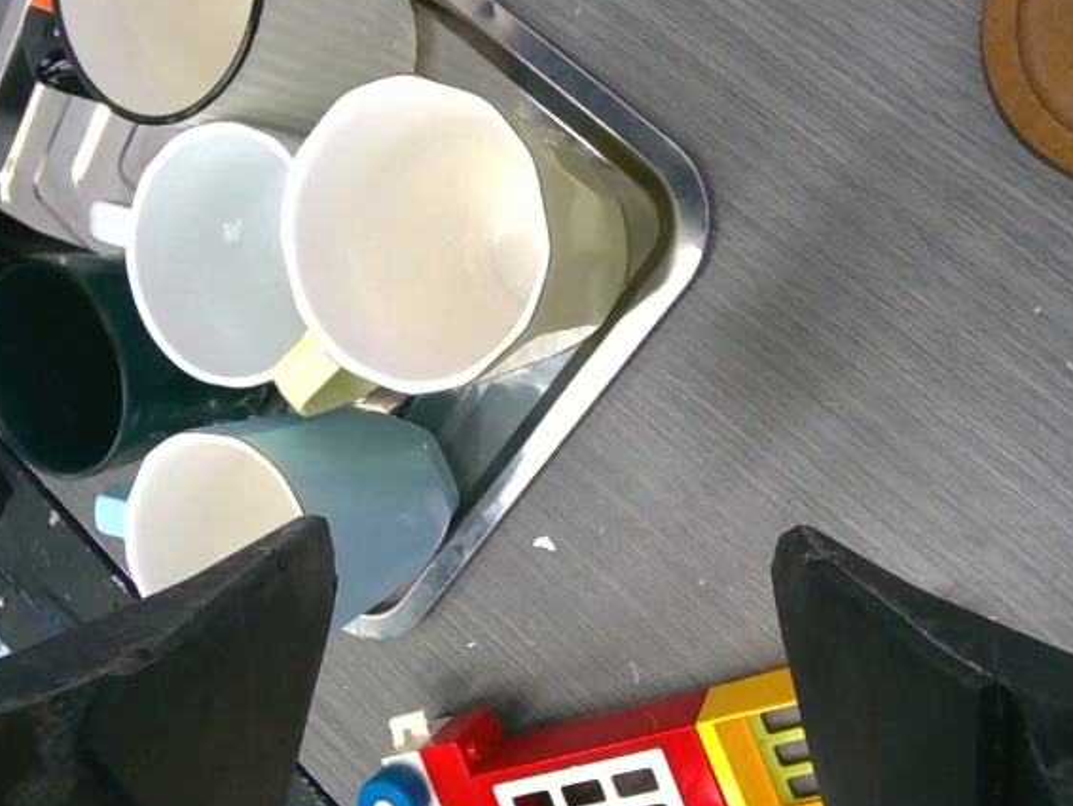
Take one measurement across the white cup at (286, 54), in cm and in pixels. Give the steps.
Actual size: about 12.0 cm
Edge pixels: (71, 54), (414, 54)
Size in the image = 414 - 71 = 343 px
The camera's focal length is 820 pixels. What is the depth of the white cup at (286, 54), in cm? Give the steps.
Distance = focal length * actual size / size in the image = 820 * 12.0 / 343 = 28.7 cm
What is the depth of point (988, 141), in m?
0.26
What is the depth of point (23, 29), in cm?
39.8
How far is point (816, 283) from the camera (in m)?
0.29
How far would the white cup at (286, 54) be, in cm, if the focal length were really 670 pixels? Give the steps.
Distance = focal length * actual size / size in the image = 670 * 12.0 / 343 = 23.4 cm
